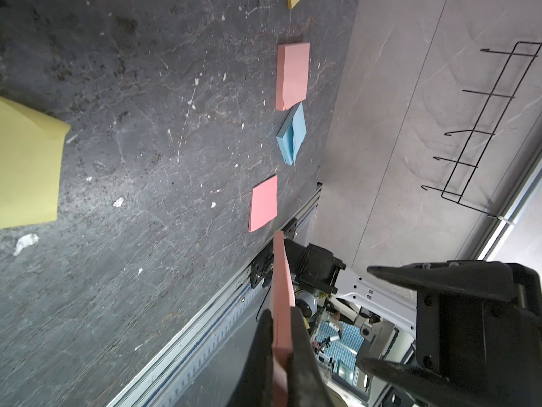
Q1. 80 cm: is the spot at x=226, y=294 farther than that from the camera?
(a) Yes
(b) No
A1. b

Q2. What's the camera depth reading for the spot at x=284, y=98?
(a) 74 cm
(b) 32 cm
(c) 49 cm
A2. b

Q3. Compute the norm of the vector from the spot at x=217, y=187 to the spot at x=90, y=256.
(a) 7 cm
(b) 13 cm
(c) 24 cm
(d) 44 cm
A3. b

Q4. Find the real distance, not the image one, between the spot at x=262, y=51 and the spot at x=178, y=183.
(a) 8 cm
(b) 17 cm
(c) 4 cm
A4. b

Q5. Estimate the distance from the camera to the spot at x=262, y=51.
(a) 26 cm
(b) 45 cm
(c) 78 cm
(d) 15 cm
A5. a

